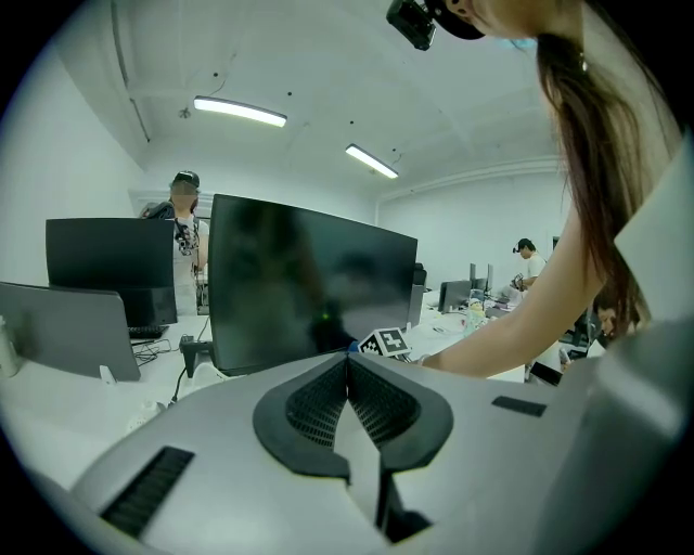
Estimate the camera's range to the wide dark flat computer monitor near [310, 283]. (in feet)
1.2 feet

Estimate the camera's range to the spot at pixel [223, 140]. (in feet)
6.9 feet

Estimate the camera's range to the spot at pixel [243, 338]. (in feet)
0.9 feet

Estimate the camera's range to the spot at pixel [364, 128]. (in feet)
7.3 feet

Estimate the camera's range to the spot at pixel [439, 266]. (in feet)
10.0 feet

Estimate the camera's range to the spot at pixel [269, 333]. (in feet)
1.0 feet

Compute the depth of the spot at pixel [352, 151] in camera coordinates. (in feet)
7.0 feet

